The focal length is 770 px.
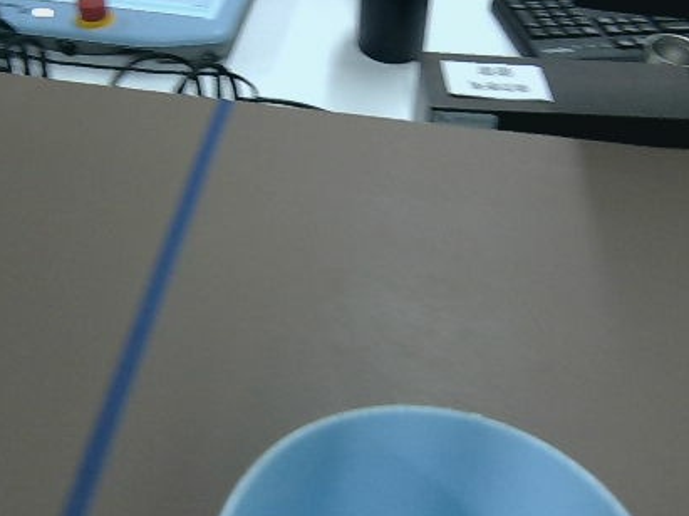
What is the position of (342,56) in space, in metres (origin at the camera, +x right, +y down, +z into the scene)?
(-0.002, -0.197, 0.746)

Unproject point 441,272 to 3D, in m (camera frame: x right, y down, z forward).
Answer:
(0.052, 0.007, 0.415)

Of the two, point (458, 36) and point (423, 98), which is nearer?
point (423, 98)

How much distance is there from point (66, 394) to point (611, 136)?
17.32 inches

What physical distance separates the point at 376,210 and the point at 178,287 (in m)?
0.122

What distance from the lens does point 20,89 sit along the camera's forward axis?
0.507m

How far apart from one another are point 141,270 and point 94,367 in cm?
6.3

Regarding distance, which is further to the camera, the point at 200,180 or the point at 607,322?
the point at 200,180

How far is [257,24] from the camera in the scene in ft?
2.547

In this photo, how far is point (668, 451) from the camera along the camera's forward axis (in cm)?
34.7

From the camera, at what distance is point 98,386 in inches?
13.93

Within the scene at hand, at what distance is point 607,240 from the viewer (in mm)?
439

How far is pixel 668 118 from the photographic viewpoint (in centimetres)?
58.6

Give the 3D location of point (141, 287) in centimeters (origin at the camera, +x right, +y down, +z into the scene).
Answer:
(-10.3, 1.5, 39.5)

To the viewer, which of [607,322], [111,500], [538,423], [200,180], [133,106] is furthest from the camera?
[133,106]

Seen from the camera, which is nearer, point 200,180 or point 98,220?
point 98,220

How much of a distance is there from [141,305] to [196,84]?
13.70 inches

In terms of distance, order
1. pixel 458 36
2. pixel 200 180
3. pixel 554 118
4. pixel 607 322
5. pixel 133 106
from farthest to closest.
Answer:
pixel 458 36
pixel 554 118
pixel 133 106
pixel 200 180
pixel 607 322

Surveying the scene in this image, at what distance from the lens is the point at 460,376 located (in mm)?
369

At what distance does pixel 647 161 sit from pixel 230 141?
0.265 metres

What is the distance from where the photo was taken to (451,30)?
0.790 meters

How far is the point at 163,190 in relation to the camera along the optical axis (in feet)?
1.469

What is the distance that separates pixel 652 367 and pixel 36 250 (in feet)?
1.046
